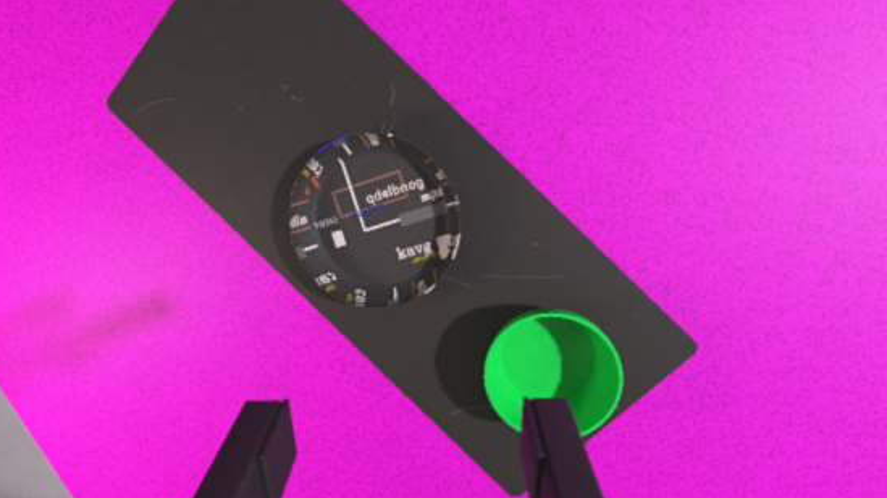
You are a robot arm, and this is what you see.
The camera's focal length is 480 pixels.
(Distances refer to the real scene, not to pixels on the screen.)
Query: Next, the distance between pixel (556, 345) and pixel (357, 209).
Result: around 20.5 centimetres
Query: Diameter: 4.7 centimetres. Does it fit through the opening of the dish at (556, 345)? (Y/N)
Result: Y
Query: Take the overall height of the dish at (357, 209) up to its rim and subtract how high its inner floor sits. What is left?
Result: around 2.2 centimetres
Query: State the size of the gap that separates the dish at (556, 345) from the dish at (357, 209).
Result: around 6.3 centimetres
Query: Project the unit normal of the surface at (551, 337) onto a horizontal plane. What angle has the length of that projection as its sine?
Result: around 0°
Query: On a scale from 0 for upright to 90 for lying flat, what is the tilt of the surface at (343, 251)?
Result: around 90°
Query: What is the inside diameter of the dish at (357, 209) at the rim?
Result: around 14.2 centimetres
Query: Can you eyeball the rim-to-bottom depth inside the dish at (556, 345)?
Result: around 4.0 centimetres
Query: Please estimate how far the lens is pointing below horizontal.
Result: around 77°
